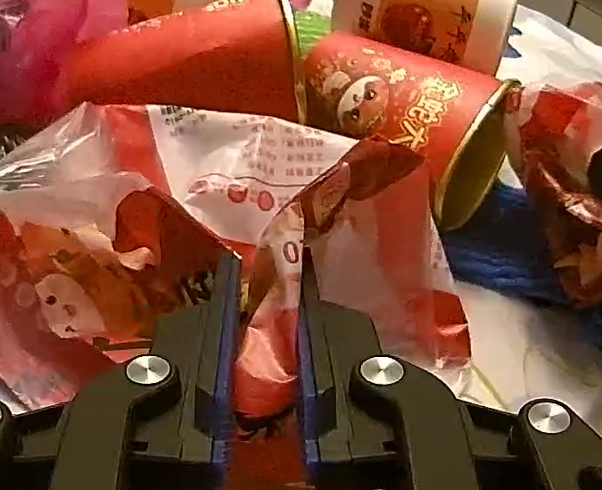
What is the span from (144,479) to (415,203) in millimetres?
105

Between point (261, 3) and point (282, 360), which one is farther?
point (261, 3)

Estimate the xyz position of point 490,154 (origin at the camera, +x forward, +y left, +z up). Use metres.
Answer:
(0.220, -0.081, 0.036)

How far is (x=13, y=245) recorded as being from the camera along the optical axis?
0.123 m

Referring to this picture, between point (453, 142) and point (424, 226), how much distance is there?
43mm

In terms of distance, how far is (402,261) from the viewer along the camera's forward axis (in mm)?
152

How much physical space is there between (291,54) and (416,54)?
6.5 cm

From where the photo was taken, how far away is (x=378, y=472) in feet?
0.250

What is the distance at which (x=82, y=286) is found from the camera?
0.123m

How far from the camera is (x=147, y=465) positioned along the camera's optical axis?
72 millimetres

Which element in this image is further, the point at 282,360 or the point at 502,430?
the point at 282,360

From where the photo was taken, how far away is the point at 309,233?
134 mm

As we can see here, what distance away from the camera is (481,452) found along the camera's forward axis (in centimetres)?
7.7

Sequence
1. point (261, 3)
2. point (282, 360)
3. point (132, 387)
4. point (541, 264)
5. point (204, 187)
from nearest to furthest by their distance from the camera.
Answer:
point (132, 387), point (282, 360), point (204, 187), point (261, 3), point (541, 264)

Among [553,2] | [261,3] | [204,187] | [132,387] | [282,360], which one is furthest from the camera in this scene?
[553,2]

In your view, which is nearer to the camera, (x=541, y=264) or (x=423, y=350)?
(x=423, y=350)

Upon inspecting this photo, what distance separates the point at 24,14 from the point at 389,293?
15.4 centimetres

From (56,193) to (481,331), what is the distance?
145 millimetres

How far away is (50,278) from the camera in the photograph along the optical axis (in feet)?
0.401

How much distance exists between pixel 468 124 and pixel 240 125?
0.081 metres

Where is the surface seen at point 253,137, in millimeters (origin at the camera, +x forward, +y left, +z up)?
(148, 13, 30)

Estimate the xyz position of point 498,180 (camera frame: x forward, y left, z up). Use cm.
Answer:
(24.8, -9.5, 2.8)

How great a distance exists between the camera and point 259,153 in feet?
0.475
